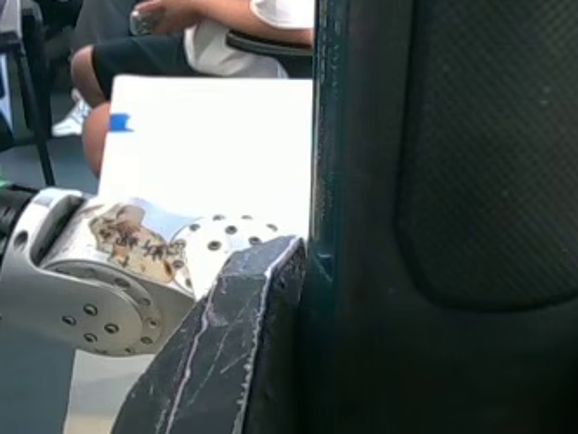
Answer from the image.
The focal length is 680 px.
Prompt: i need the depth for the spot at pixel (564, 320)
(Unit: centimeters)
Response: 6.8

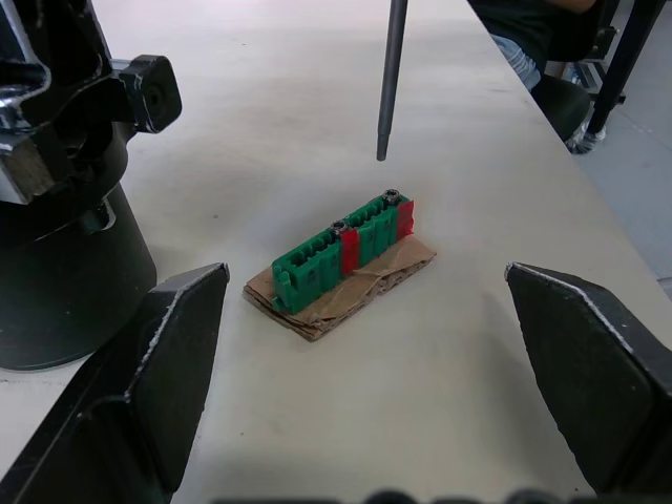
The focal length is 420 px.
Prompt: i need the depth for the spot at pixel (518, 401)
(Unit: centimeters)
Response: 9.4

